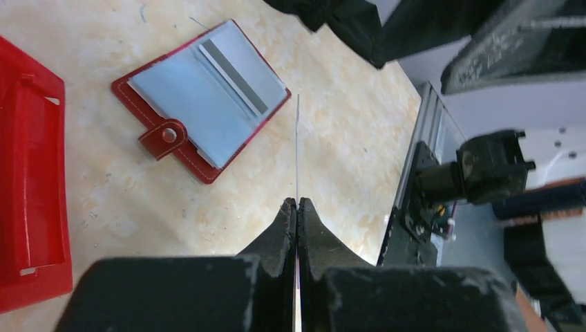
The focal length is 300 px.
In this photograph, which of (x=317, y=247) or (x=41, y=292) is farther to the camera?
(x=41, y=292)

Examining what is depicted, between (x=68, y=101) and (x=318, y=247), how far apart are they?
20.8 centimetres

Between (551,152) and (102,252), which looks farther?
(551,152)

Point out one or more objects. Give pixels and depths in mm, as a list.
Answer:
- holder (201, 104): 254 mm
- striped card (238, 72): 293 mm
- table (332, 138): 385 mm

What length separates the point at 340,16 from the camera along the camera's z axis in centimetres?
46.7

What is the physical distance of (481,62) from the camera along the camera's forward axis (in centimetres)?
11.2

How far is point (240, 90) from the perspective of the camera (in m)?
0.29

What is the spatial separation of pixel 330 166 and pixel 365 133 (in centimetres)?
11.0

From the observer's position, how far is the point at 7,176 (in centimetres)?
13.6

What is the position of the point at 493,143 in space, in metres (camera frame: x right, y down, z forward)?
(0.261, -0.030, 0.396)

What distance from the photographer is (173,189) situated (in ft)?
0.75

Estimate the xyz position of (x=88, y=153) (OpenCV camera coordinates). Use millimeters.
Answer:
(-140, -8, 197)

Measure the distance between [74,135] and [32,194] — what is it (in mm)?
68

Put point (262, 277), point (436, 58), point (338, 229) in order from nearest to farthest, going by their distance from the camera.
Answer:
1. point (262, 277)
2. point (338, 229)
3. point (436, 58)

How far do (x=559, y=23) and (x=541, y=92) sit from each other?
64.1cm

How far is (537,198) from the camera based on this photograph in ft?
2.21

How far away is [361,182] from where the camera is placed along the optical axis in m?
0.40

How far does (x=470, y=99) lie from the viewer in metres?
0.68
